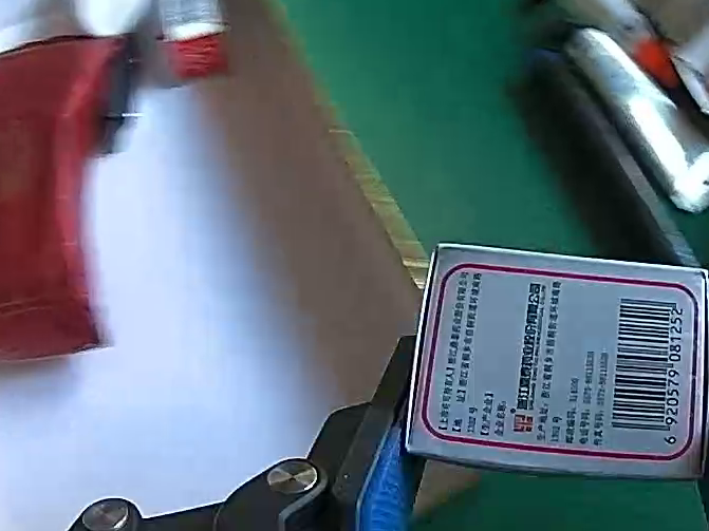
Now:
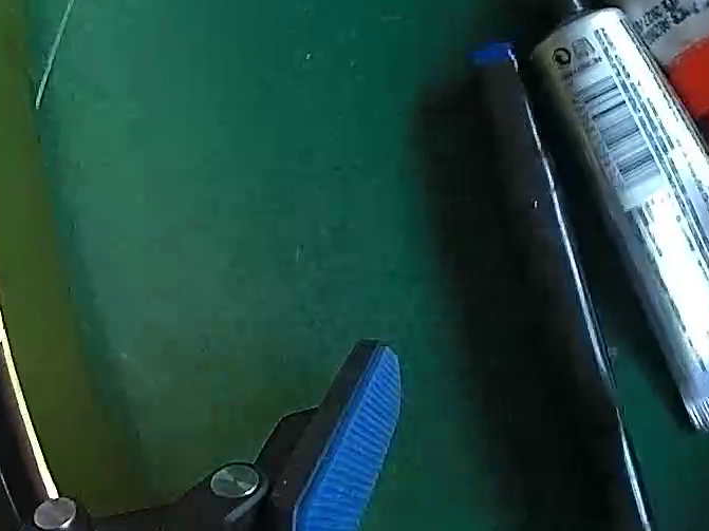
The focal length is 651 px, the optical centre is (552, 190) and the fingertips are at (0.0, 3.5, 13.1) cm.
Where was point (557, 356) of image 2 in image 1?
[608, 181]
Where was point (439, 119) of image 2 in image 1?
[517, 94]
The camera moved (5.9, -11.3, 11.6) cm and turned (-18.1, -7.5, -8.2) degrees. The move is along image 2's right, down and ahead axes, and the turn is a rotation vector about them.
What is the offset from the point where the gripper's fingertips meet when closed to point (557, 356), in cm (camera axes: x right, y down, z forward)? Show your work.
Same point in image 1: (608, 181)
Lens distortion: small
Corrected for the turn = (608, 181) rotated by (18.1, 7.5, 8.2) degrees = (718, -19)
Shift in y = -19 - 356 = -375 px
Pixels from centre = -19 - 190 = -209 px
Depth = (focal length * move down - pixels from centre * move ahead) / shift = (651 * (-11.3) - (-209) * 11.6) / (-375) = (-7356.3 - (-2424.4)) / (-375) = -4931.9 / (-375) = 13.2 cm
Right of the camera = (x - centre x) * depth / focal length = (557 - 552) * 13.2 / 651 = 0.1 cm
Down from the camera = (y - centre y) * depth / focal length = (356 - 190) * 13.2 / 651 = 3.4 cm
From the fingertips = (right, down, depth) - fingertips = (0.1, 3.4, 13.2) - (0.0, 3.5, 13.1) = (0.1, -0.1, 0.1) cm
Between the fingers? yes
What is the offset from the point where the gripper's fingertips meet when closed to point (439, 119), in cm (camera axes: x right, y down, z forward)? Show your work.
Same point in image 1: (517, 94)
Lens distortion: small
Corrected for the turn = (517, 94) rotated by (18.1, 7.5, 8.2) degrees = (635, -133)
Shift in y = -133 - 119 = -252 px
Pixels from centre = -133 - 190 = -323 px
Depth = (focal length * move down - pixels from centre * move ahead) / shift = (651 * (-11.3) - (-323) * 11.6) / (-252) = (-7356.3 - (-3746.8)) / (-252) = -3609.5 / (-252) = 14.3 cm
Right of the camera = (x - centre x) * depth / focal length = (439 - 552) * 14.3 / 651 = -2.5 cm
Down from the camera = (y - centre y) * depth / focal length = (119 - 190) * 14.3 / 651 = -1.6 cm
From the fingertips = (right, down, depth) - fingertips = (-2.5, -1.6, 14.3) - (0.0, 3.5, 13.1) = (-2.5, -5.1, 1.2) cm
Between the fingers? no
